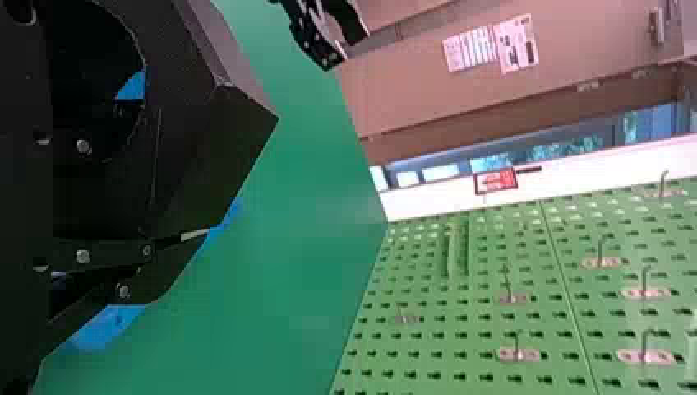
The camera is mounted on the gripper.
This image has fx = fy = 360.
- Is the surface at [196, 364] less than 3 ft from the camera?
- yes
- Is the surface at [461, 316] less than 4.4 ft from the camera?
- yes
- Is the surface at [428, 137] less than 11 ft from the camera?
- yes
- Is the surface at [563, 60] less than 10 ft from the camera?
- yes
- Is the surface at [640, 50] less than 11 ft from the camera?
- yes
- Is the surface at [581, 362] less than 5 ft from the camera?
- yes
